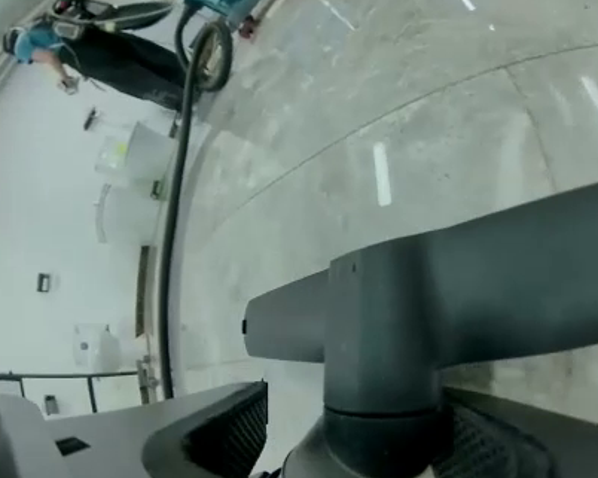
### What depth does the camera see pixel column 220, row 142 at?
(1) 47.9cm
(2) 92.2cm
(1) 47.9cm

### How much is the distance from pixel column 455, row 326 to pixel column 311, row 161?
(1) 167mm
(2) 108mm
(1) 167mm

